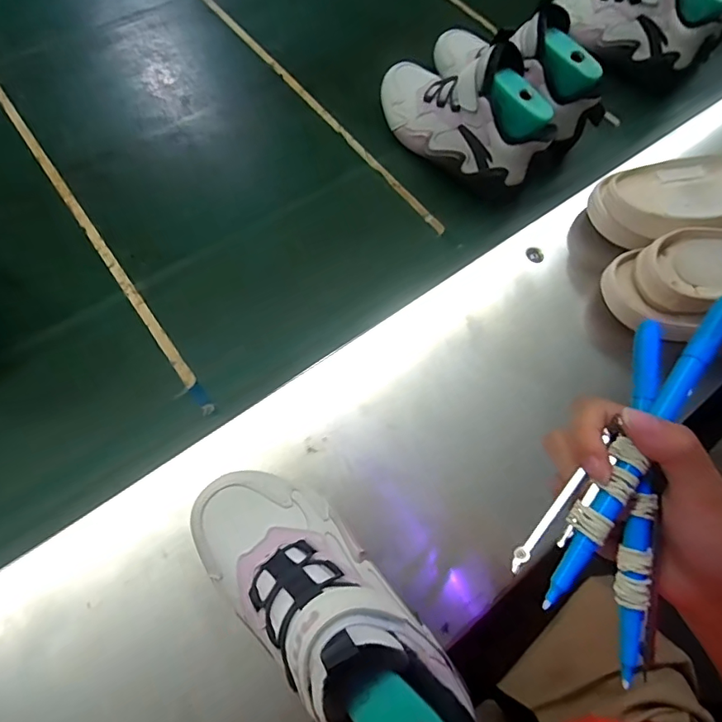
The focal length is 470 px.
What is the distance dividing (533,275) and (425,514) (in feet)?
0.83

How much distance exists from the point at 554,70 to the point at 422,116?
14.2 centimetres

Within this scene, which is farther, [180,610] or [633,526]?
[180,610]

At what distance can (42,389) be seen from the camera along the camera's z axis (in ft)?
1.41

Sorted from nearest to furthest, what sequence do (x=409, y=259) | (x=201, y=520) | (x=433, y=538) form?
(x=201, y=520) → (x=433, y=538) → (x=409, y=259)

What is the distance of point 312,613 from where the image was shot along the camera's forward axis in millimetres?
247

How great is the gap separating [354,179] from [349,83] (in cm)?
15.4

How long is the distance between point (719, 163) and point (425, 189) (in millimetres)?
296

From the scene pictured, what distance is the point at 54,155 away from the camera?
1.760 ft

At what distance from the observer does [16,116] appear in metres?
0.56

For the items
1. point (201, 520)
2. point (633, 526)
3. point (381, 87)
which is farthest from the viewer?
point (381, 87)

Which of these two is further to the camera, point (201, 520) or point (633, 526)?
point (201, 520)

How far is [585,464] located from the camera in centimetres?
21.9

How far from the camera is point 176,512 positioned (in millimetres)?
363

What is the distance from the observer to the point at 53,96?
1.888ft

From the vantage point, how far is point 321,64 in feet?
2.01

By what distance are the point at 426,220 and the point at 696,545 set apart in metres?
0.40

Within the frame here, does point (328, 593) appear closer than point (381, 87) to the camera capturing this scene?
Yes

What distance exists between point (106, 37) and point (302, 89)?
0.28 m

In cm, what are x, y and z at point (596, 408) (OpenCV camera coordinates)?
(11.5, 2.3, 23.0)

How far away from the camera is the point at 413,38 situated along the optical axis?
24.25 inches

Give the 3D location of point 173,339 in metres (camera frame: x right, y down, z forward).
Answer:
(-0.179, -0.020, 0.451)

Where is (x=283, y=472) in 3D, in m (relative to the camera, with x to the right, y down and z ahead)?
(-0.062, 0.089, 0.377)
